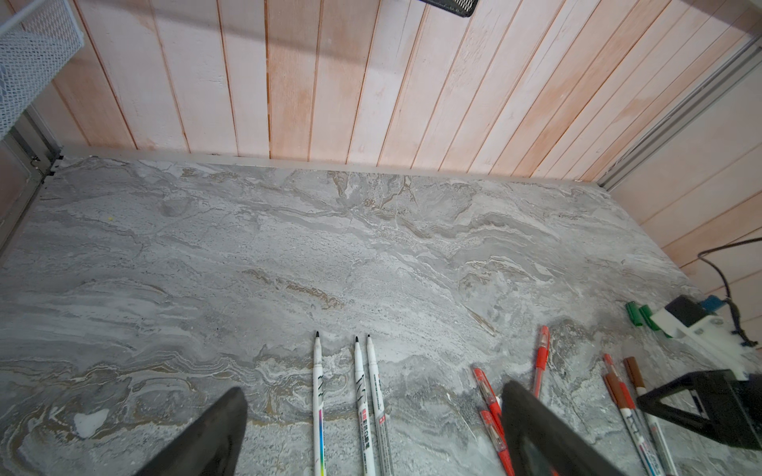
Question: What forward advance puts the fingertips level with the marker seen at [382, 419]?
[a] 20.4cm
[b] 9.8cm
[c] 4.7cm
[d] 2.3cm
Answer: [b]

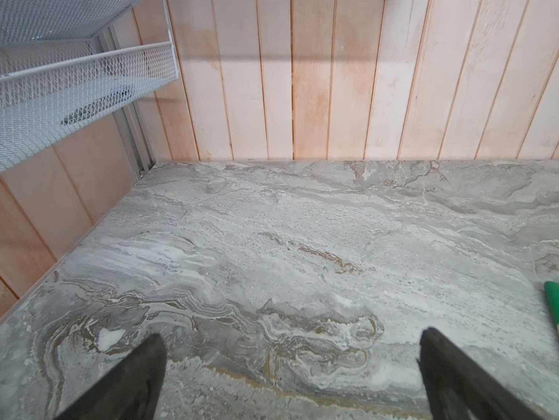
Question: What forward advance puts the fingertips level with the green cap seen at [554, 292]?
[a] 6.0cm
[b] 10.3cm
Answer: [b]

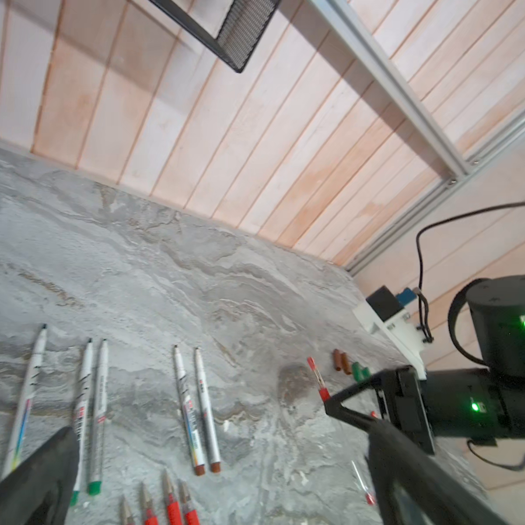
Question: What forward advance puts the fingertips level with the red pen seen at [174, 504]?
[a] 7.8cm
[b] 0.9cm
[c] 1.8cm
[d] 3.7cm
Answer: [a]

